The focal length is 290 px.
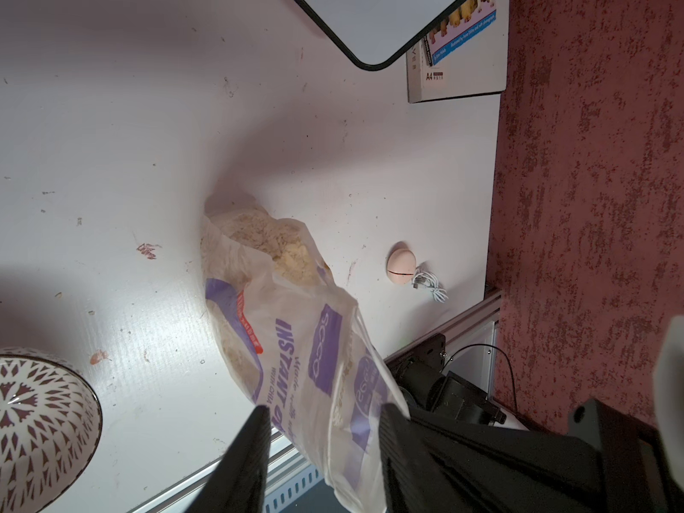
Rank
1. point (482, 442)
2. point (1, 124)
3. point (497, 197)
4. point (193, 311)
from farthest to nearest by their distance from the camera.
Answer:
point (497, 197)
point (193, 311)
point (1, 124)
point (482, 442)

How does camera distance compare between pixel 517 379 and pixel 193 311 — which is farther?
pixel 517 379

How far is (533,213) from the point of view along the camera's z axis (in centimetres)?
58.8

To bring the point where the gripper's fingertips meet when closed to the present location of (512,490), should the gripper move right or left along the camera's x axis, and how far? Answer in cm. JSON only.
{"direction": "right", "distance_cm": 7.1}

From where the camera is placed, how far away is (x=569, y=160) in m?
0.526

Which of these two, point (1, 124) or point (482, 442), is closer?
point (482, 442)

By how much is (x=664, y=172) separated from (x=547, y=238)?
17.4 cm

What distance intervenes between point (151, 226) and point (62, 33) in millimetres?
133

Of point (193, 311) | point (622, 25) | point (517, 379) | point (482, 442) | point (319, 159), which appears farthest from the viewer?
point (517, 379)

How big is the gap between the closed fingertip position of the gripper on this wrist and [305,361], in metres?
0.041

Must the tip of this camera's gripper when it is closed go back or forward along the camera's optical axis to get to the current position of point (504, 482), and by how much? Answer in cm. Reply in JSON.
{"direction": "forward", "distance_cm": 2.2}

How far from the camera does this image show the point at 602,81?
0.471 meters

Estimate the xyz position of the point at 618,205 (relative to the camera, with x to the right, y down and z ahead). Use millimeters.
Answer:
(443, -76, 490)

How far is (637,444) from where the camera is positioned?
128 millimetres

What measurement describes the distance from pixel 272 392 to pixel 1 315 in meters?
0.213

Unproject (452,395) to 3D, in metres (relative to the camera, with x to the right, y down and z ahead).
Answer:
(0.144, 0.172, 0.391)

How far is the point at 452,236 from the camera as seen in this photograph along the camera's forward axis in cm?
51.5

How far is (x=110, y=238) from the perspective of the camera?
0.727ft

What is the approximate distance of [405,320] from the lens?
1.580 feet

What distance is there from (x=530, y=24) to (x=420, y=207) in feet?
1.259

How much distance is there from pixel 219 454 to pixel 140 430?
0.315ft

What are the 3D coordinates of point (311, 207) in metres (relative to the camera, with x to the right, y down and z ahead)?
(-0.036, -0.053, 0.332)

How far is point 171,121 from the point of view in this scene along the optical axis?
0.761 feet

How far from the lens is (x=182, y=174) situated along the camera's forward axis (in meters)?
0.244

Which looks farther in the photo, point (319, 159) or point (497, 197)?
point (497, 197)

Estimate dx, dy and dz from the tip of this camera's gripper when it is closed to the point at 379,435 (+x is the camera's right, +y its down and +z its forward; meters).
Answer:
(0.018, 0.006, 0.002)

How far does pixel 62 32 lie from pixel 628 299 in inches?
30.16
